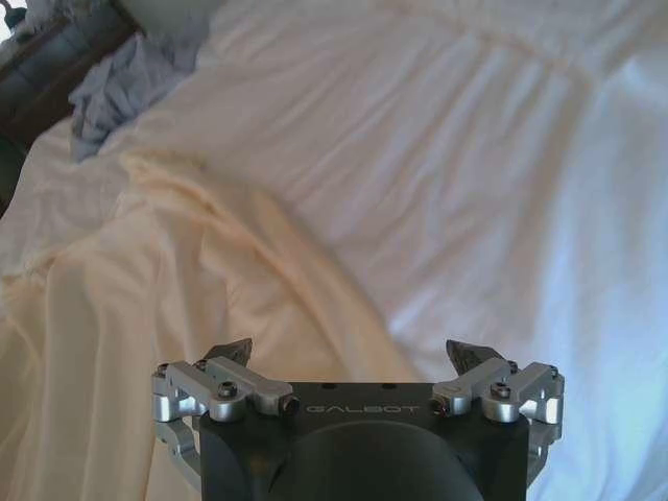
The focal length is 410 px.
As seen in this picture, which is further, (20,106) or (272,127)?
(20,106)

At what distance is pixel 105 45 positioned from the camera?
2623 millimetres

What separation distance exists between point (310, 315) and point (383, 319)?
0.191 feet

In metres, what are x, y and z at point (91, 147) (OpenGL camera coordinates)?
(-0.619, 0.273, -1.051)

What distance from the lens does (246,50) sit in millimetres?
897

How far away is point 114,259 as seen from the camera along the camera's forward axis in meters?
0.580

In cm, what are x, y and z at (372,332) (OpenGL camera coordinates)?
(3.2, -6.0, -30.6)

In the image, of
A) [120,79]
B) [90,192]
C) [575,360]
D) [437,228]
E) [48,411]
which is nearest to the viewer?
[575,360]

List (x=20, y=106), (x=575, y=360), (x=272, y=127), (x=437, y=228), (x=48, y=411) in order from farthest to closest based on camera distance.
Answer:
(x=20, y=106) > (x=272, y=127) > (x=48, y=411) > (x=437, y=228) > (x=575, y=360)

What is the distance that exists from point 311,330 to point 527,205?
19.5cm

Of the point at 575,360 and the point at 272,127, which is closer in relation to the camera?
the point at 575,360

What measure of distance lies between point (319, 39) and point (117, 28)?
2552 millimetres

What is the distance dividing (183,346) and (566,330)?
318 mm

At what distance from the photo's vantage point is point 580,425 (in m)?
0.255

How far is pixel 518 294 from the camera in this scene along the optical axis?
288 millimetres

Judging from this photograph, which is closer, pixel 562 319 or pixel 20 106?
pixel 562 319

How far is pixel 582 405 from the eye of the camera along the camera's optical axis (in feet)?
0.844

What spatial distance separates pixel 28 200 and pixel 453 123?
1162 millimetres

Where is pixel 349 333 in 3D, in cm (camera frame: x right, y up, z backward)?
(1.4, -6.1, -30.7)

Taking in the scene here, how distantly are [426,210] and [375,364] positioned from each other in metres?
0.148

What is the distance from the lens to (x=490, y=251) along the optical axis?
31.2 centimetres

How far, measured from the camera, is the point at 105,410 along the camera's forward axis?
1.307 ft

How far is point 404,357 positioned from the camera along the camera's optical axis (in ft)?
0.984
